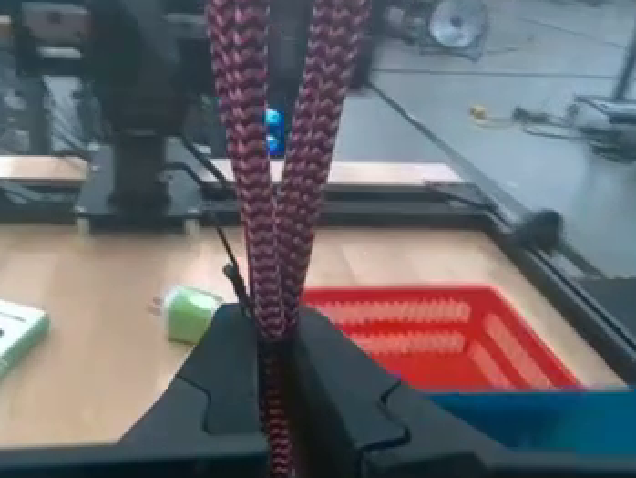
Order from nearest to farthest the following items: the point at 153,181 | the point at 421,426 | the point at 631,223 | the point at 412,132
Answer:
the point at 421,426, the point at 153,181, the point at 631,223, the point at 412,132

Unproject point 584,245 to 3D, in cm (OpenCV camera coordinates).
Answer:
(114.3, 3.0, 278.7)

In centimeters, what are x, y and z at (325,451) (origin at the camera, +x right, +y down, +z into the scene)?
(0.1, 2.8, 7.8)

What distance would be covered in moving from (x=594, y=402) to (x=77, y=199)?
0.47 meters

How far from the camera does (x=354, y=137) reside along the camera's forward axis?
12.153 ft

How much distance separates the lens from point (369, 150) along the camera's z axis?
3524 millimetres

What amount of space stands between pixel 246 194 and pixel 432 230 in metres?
0.57

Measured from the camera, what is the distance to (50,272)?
19.32 inches

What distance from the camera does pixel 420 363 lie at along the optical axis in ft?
1.44

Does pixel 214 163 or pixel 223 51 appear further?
pixel 214 163

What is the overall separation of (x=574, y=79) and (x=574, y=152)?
104.1 cm

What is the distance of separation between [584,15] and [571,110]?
798 mm

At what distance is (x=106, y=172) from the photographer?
0.62m

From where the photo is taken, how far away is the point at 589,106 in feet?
13.81

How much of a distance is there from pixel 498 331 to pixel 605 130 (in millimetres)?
3929

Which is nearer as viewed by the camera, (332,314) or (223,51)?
(223,51)

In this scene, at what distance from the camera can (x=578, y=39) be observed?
4592mm

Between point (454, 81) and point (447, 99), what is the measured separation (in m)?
0.46

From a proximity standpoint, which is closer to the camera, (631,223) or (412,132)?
(631,223)

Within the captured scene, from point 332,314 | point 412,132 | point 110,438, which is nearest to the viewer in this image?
point 110,438

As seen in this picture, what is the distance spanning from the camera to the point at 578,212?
10.174ft

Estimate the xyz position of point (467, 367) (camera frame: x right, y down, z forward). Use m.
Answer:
(0.103, 0.091, 0.438)

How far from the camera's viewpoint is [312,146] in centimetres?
8.8
